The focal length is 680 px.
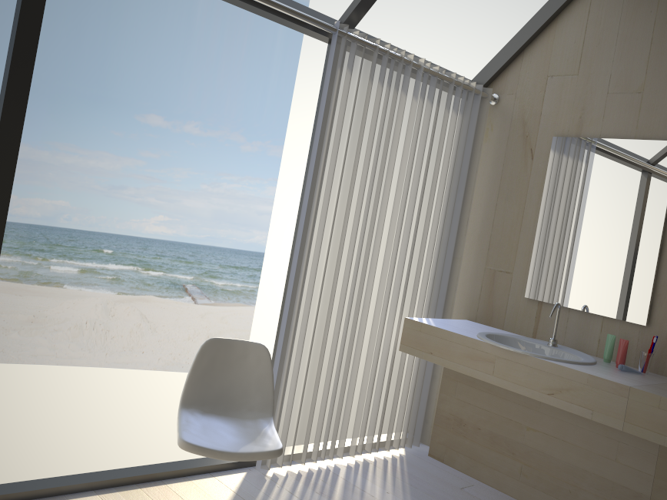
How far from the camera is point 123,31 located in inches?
486

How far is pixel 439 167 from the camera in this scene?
362cm

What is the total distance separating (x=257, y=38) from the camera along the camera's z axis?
13.4m

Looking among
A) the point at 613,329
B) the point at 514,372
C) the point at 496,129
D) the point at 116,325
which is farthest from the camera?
the point at 116,325

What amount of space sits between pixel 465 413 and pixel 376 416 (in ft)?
1.61

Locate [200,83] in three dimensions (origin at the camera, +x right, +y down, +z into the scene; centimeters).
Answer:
(-257, -321, 1306)

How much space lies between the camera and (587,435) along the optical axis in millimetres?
3165

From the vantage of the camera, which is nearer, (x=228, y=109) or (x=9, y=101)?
(x=9, y=101)

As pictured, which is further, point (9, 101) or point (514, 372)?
point (514, 372)

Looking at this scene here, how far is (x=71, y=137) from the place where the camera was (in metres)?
12.2

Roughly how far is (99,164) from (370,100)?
10.2 metres

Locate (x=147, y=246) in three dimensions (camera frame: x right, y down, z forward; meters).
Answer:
(-3.53, -0.06, 13.03)

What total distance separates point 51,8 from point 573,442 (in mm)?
11605

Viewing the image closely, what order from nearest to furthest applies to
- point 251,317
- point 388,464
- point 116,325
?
point 388,464 < point 116,325 < point 251,317

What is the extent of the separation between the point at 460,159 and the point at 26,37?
7.43ft

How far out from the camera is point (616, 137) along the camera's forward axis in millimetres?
3318

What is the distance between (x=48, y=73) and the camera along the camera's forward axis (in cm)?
1186

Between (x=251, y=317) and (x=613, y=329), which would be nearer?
(x=613, y=329)

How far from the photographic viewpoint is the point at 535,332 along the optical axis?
3.56m

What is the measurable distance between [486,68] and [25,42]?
99.1 inches

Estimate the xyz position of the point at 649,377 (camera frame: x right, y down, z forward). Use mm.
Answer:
(1381, 556, 2955)

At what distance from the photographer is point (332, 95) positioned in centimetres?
308

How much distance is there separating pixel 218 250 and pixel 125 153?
2556 millimetres
